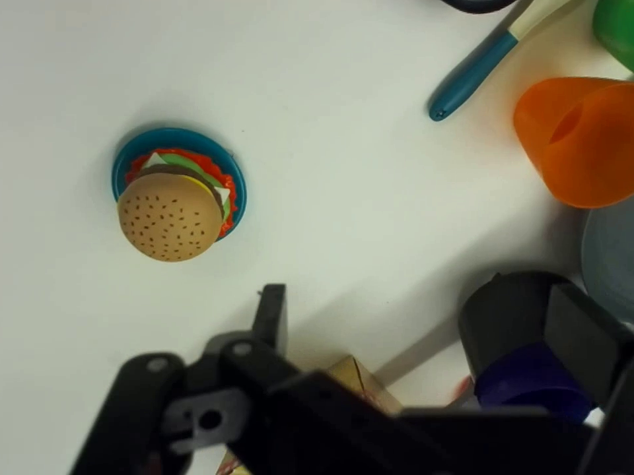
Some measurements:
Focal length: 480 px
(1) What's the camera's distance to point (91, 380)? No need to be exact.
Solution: 47 cm
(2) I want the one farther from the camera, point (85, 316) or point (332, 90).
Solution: Point (85, 316)
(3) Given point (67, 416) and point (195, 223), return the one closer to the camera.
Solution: Point (195, 223)
